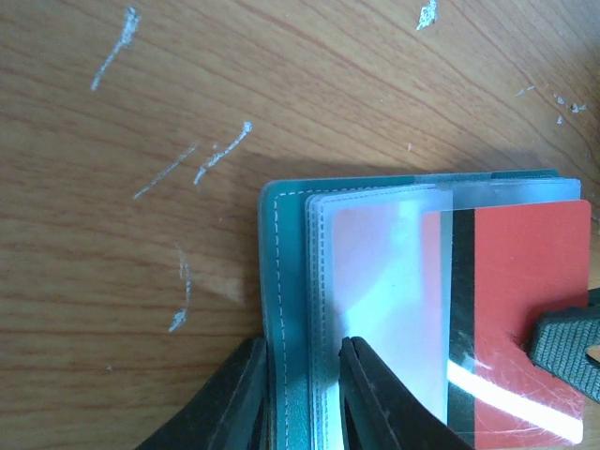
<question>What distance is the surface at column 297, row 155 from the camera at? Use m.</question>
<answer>The surface at column 297, row 155 sits about 0.098 m away.</answer>
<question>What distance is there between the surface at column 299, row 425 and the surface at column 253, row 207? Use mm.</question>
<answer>About 57 mm apart.</answer>
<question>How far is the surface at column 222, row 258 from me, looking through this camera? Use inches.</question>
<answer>Depth: 3.5 in.</answer>
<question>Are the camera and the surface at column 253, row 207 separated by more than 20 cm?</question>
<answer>no</answer>
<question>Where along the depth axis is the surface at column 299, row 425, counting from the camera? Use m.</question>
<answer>Looks like 0.094 m.</answer>
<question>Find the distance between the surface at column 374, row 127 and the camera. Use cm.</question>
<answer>It's 11.2 cm away.</answer>
